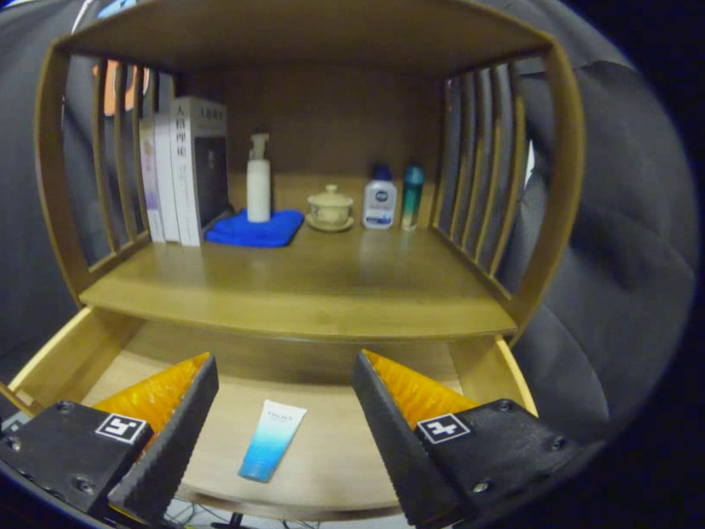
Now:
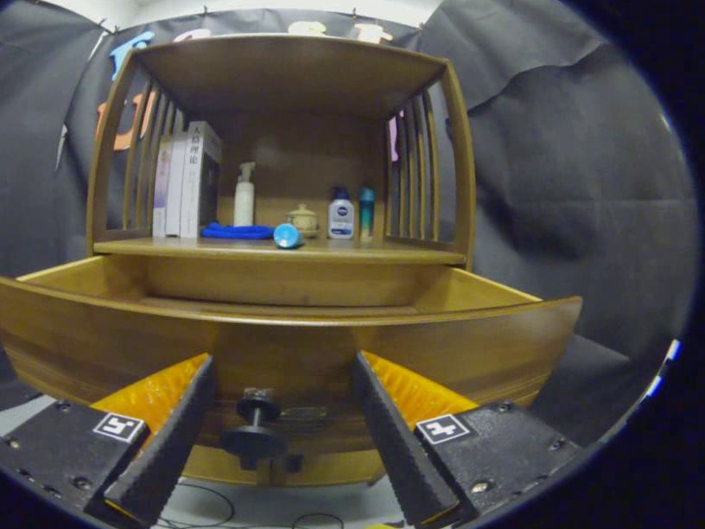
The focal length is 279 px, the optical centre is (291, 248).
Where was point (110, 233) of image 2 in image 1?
[95, 268]
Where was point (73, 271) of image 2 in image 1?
[68, 337]
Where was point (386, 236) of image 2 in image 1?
[432, 227]
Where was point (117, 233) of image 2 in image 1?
[104, 264]
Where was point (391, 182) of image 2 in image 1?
[447, 162]
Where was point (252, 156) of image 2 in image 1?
[267, 122]
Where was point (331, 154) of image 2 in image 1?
[370, 119]
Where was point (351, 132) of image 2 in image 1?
[396, 91]
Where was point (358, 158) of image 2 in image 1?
[405, 125]
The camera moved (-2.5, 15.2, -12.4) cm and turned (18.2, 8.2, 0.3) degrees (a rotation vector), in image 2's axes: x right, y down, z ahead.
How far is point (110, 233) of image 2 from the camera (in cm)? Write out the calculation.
In image 1: (95, 268)
Lens distortion: too large to triangulate
Depth: about 36.5 cm
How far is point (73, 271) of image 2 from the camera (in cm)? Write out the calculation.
In image 1: (68, 337)
Lens distortion: too large to triangulate
Depth: about 26.0 cm
